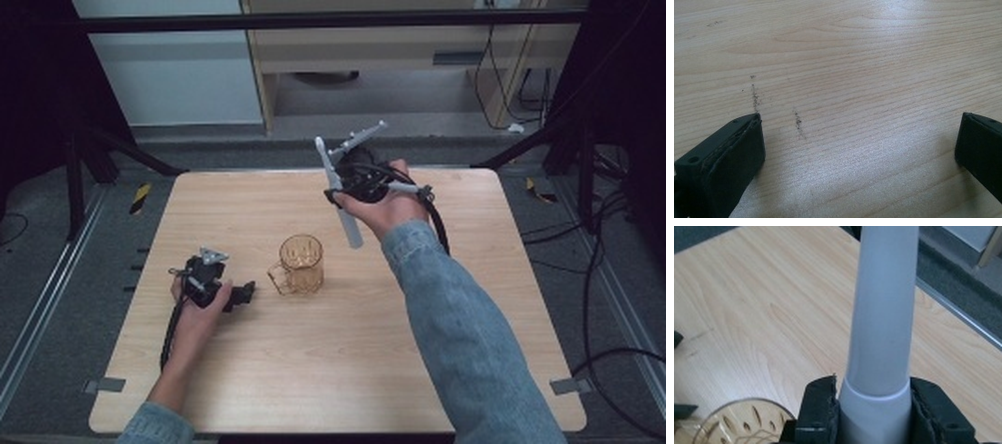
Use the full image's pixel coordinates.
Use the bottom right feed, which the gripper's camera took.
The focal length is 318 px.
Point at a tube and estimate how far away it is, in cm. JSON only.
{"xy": [883, 318], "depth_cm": 7.4}
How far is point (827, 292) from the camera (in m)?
0.433
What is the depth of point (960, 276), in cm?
135.3
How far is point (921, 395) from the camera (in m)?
0.092
